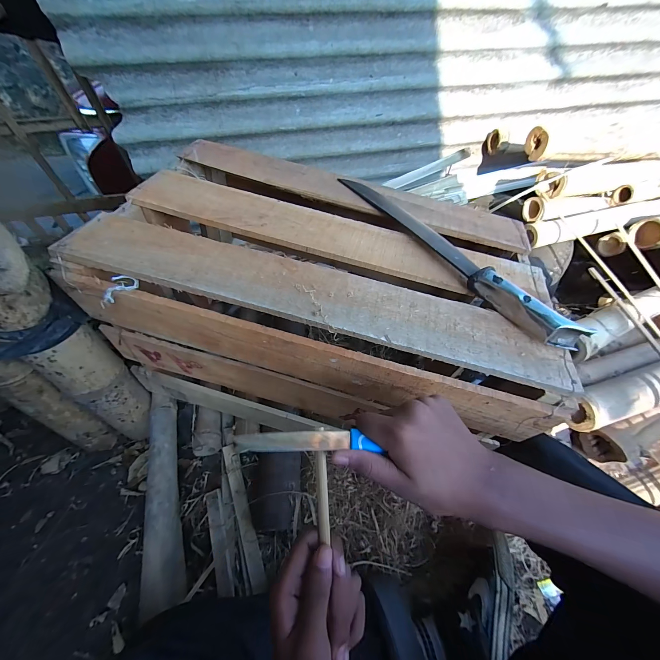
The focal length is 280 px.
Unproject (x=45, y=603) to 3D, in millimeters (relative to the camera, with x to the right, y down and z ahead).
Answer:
(-436, 420, 436)

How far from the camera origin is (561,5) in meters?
0.763

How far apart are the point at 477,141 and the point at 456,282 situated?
2.833 feet

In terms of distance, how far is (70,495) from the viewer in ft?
1.742

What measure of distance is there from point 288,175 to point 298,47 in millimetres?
496

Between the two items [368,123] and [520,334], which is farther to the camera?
[368,123]

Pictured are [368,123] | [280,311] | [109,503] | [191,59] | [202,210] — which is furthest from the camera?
[368,123]

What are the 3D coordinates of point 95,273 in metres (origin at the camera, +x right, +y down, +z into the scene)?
(-0.264, -0.063, 0.321)

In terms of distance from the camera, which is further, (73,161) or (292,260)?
(73,161)

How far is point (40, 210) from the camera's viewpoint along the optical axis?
2.822 feet

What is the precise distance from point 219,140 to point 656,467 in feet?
4.188

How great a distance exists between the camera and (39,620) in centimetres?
42.4

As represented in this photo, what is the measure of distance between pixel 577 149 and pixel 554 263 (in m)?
0.369

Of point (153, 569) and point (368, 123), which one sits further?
point (368, 123)

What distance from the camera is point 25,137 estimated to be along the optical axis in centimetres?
84.5

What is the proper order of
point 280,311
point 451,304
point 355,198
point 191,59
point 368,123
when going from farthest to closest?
point 368,123
point 191,59
point 355,198
point 451,304
point 280,311

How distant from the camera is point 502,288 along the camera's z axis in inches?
12.72

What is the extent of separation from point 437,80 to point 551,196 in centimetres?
46.5

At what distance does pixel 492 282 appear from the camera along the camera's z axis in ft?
1.082

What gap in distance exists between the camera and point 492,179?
0.978 meters

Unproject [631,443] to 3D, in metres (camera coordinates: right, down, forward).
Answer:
(0.578, 0.217, 0.545)

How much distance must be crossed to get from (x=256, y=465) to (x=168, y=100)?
0.885 meters

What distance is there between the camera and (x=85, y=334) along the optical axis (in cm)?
40.9
